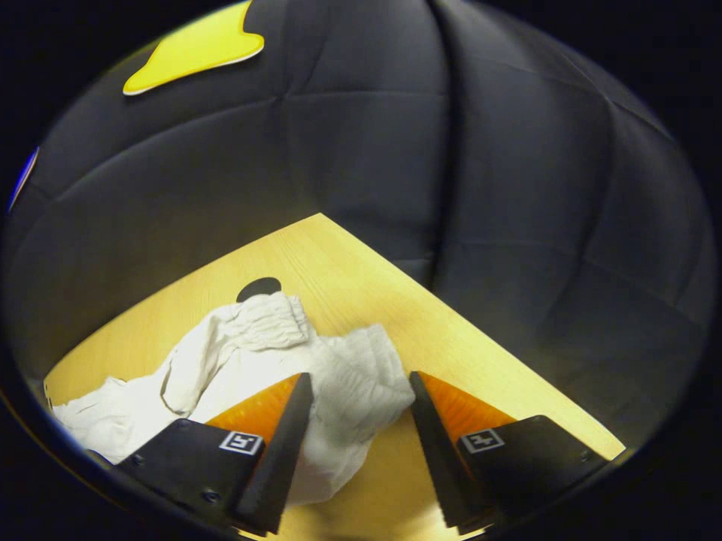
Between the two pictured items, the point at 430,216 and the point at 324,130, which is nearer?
the point at 324,130

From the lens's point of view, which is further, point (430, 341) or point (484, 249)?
point (484, 249)

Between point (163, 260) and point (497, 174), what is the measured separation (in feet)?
1.669

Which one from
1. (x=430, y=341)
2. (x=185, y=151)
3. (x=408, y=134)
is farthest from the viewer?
(x=408, y=134)

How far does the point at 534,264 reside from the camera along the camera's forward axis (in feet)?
1.158

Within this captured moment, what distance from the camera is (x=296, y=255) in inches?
10.41

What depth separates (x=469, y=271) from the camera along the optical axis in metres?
0.425

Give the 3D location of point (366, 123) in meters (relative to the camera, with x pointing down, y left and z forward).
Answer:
(-0.234, -0.010, 0.280)

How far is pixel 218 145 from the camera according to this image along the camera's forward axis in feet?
0.664

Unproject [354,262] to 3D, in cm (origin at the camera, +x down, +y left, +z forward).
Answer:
(-0.9, 0.6, 23.2)

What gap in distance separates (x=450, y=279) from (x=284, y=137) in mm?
399

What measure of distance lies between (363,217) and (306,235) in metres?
0.132

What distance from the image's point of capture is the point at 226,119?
184 millimetres

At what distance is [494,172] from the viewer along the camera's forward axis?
30.2 cm

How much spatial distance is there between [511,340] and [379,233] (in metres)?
0.403

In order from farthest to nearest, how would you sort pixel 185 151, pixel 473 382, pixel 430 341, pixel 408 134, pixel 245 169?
pixel 408 134 → pixel 245 169 → pixel 185 151 → pixel 430 341 → pixel 473 382

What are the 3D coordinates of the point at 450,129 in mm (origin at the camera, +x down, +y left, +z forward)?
(-244, -138, 291)

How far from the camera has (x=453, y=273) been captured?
0.445 metres

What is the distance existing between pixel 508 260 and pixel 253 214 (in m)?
0.421

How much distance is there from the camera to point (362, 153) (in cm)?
31.4

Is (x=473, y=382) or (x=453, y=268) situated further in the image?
(x=453, y=268)

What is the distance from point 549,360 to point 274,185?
0.711 m

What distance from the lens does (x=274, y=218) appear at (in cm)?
32.6
